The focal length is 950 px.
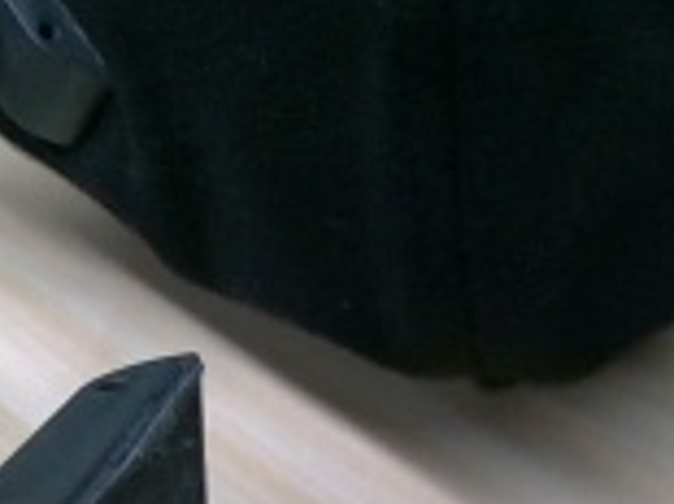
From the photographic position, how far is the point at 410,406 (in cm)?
23.1

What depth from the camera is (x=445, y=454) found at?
218mm

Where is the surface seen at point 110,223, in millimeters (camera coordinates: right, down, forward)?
(-70, -8, 308)

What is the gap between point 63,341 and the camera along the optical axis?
27.0cm

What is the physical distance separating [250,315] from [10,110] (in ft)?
0.328

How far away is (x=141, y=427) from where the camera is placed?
83 mm

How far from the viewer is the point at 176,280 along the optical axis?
0.281 meters

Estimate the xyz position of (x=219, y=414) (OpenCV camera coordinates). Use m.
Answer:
(-0.029, 0.041, 0.240)

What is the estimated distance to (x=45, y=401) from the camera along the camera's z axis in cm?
25.3

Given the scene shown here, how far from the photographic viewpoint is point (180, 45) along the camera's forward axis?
0.184 meters

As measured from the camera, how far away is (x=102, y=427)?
0.272 ft

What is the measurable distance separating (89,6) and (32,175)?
0.159 meters

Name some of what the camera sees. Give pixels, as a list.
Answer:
- cap (489, 84)
